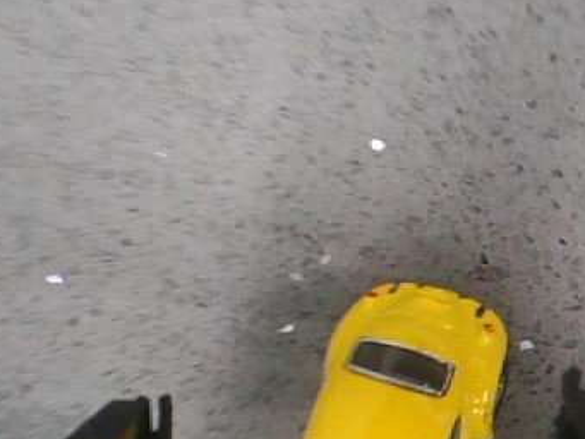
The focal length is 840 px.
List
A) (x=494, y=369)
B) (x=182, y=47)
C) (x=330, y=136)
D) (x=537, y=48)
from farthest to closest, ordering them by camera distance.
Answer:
(x=182, y=47), (x=330, y=136), (x=537, y=48), (x=494, y=369)

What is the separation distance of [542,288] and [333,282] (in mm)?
61

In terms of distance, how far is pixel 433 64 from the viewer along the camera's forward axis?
24.7 cm

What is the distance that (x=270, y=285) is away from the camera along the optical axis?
0.844 ft

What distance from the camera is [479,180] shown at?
0.776ft

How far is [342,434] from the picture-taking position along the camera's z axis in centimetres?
20.2

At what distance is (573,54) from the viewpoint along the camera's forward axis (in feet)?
0.759

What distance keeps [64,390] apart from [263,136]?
10.6 centimetres

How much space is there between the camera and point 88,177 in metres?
0.289

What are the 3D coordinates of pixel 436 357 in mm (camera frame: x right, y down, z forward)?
(35, 34, 202)

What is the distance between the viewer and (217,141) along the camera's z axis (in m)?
0.272

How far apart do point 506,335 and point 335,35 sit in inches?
4.21

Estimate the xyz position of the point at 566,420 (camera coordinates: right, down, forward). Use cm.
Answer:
(3.4, 2.5, 10.2)

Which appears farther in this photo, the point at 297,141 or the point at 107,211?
the point at 107,211

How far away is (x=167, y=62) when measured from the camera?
0.283m

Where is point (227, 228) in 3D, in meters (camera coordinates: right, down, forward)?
(-0.020, 0.003, 0.266)

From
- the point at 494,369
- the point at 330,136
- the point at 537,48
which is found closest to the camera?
the point at 494,369

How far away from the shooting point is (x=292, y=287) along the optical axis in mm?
254

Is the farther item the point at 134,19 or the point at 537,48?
the point at 134,19

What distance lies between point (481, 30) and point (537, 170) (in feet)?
0.147

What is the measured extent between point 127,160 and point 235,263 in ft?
0.176

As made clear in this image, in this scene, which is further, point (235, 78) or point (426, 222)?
point (235, 78)

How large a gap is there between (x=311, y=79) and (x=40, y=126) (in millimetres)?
101
